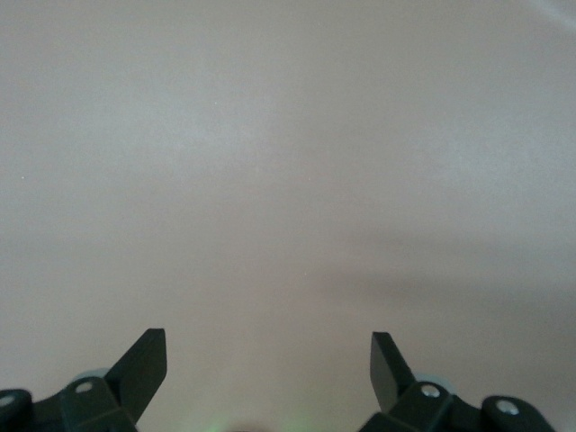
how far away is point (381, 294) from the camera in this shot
64.2 cm

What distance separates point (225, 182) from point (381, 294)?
35.1 cm

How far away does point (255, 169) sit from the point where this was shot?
62.2 cm

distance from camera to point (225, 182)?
62.5 cm

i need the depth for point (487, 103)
60.1 cm

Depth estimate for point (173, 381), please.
67.0 cm

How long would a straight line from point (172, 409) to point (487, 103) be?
81.4 cm

